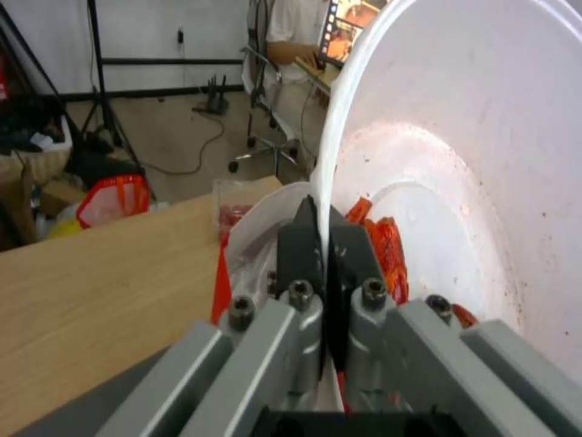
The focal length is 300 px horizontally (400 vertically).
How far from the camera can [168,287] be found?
500 millimetres

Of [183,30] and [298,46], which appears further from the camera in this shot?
[183,30]

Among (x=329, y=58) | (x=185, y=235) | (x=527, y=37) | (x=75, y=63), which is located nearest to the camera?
(x=527, y=37)

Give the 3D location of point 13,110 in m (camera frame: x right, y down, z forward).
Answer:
(-1.585, -0.466, 1.663)

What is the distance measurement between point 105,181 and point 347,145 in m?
1.431

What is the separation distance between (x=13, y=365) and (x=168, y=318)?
18.7 cm

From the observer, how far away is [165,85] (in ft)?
8.716

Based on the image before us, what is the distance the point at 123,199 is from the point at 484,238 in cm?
149.8

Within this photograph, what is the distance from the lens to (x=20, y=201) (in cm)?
123.1

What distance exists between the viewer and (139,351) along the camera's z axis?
0.419m

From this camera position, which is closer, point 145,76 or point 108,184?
point 108,184

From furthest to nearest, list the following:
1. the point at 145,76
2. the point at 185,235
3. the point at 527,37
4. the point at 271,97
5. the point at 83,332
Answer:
the point at 145,76 → the point at 271,97 → the point at 185,235 → the point at 83,332 → the point at 527,37

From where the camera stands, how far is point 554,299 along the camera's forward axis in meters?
0.201

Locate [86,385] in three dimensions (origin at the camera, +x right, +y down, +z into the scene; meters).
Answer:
(-0.265, 0.161, 0.377)

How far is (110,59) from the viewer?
2265mm

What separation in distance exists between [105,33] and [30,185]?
1354 mm

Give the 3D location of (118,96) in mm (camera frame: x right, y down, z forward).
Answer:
(-1459, -779, 2470)

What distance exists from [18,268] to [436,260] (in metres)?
0.583

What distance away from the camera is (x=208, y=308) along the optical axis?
1.624 ft

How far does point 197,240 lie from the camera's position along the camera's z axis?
1.923ft

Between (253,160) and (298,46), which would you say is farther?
(253,160)

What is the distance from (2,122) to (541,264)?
225.2 centimetres

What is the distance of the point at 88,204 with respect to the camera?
1.214 metres
